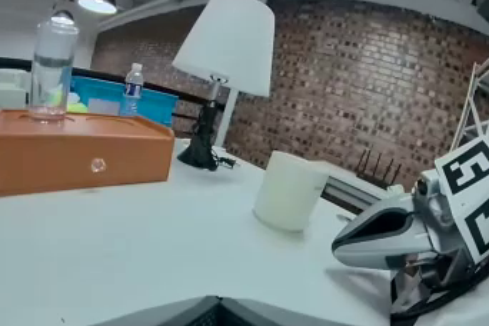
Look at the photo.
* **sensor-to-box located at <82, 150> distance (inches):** 9.2
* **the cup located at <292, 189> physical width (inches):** 3.1
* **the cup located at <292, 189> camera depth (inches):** 10.8
